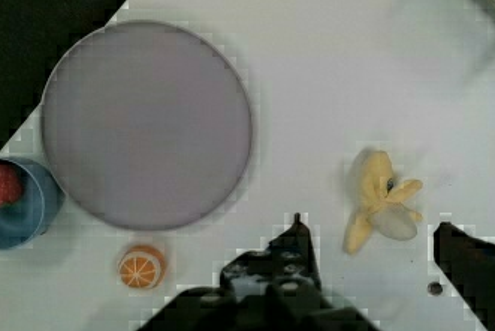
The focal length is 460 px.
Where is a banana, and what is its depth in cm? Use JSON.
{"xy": [376, 196], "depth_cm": 54.7}
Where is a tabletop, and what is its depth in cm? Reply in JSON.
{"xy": [425, 81], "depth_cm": 57.2}
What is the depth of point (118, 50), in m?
0.545
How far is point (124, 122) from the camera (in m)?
0.545
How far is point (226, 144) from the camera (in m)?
0.549
